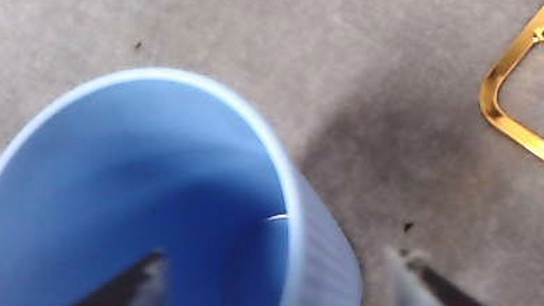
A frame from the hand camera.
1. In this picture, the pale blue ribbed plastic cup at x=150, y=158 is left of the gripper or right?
left
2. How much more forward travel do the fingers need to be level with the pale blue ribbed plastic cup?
4.7 centimeters
